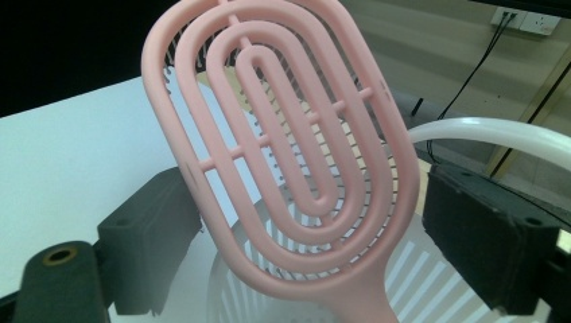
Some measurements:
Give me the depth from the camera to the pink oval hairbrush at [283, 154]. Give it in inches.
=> 2.9 inches.
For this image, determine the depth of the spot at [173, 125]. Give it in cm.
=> 8.4 centimetres.
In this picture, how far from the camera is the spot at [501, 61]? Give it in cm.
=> 103.3 centimetres.
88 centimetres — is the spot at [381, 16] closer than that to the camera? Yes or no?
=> No.
